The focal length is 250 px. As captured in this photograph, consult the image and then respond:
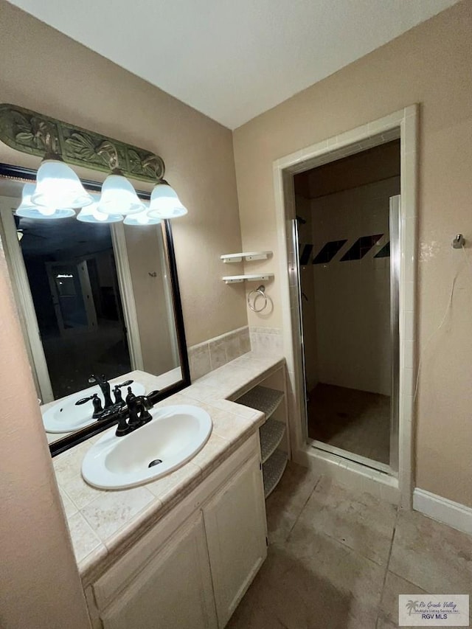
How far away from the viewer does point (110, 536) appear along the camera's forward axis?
0.66m

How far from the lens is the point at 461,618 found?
1.04 meters

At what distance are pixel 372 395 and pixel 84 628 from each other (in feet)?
9.31

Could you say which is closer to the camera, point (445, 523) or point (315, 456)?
point (445, 523)

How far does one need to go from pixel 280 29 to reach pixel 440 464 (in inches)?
89.7

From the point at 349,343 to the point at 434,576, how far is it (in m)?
1.90

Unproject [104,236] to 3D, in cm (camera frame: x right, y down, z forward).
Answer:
(-63, -37, 120)

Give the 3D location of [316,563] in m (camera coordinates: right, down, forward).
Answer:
(0.40, 1.26, 1.27)

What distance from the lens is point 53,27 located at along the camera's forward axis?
3.30 feet

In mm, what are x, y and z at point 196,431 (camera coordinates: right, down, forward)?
(-180, 534, 1144)

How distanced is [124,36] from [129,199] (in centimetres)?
69

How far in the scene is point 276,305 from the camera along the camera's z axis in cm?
183

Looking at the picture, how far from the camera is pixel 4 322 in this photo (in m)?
0.37

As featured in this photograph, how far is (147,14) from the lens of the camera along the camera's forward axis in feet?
3.26

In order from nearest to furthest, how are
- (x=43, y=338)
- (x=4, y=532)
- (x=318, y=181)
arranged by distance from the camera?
1. (x=4, y=532)
2. (x=43, y=338)
3. (x=318, y=181)

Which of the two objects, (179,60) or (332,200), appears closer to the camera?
(179,60)

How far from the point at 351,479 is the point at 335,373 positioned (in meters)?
1.40

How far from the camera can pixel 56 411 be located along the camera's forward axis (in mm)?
1058

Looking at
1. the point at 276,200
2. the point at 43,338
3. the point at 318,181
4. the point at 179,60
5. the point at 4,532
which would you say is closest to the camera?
the point at 4,532

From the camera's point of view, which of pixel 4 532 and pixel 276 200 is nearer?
pixel 4 532

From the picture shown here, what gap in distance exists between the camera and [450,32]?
1.07 m

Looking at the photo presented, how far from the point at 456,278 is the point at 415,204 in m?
0.40

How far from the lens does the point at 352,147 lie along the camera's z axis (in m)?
1.38
